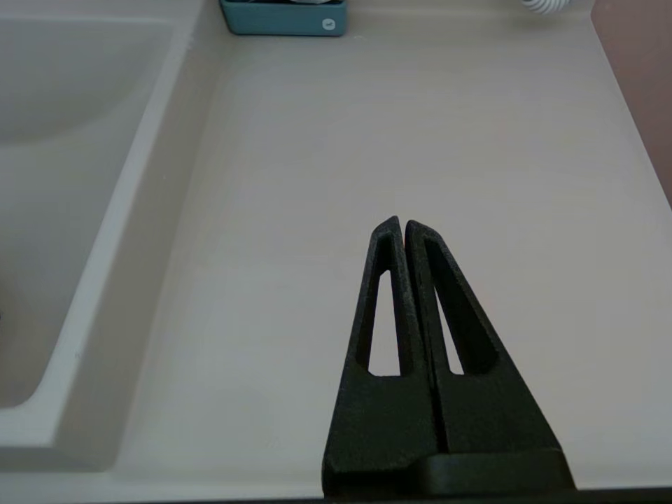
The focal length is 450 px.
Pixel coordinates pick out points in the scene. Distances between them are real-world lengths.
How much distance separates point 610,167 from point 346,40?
288mm

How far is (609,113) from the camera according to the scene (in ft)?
1.28

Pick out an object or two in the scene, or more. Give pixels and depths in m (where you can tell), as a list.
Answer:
- counter (414, 141): 0.387 m
- blue tray (282, 16)

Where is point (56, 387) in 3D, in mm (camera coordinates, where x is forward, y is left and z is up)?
(224, 132, -65)

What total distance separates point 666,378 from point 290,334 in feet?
0.80

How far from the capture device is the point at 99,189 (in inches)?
16.77

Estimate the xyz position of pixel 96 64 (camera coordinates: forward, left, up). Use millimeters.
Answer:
(445, 226, 177)

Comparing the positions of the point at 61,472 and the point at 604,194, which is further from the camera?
the point at 604,194

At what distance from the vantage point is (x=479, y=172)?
0.36 m

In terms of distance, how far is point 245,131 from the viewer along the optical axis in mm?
401

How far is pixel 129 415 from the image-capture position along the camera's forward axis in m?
0.28

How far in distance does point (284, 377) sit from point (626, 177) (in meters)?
0.31

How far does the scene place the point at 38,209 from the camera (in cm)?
42.1

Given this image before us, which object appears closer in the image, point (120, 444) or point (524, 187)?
point (120, 444)

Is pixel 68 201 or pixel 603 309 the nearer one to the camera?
pixel 603 309

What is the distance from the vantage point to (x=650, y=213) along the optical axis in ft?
1.09

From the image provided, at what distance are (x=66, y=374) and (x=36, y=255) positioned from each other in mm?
207

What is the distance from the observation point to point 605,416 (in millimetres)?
257
